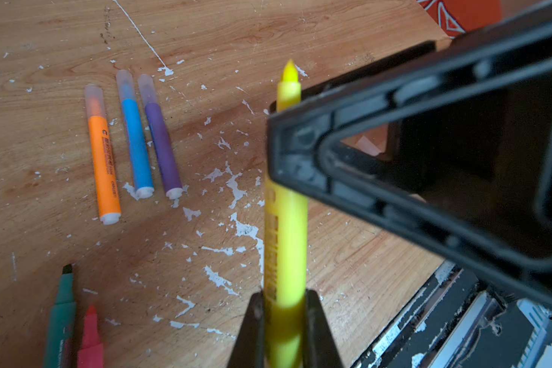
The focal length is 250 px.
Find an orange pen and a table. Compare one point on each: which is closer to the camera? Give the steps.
Orange pen: at (102, 163), depth ≈ 22.6 cm
Table: at (264, 3), depth ≈ 40.1 cm
Compare the depths: 22.6 < 40.1
Answer: orange pen
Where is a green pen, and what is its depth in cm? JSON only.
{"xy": [63, 319], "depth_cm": 18.1}
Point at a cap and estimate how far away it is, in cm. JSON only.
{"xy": [93, 97], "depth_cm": 25.1}
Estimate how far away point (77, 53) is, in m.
0.28
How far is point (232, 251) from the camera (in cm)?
24.2
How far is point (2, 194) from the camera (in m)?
0.21
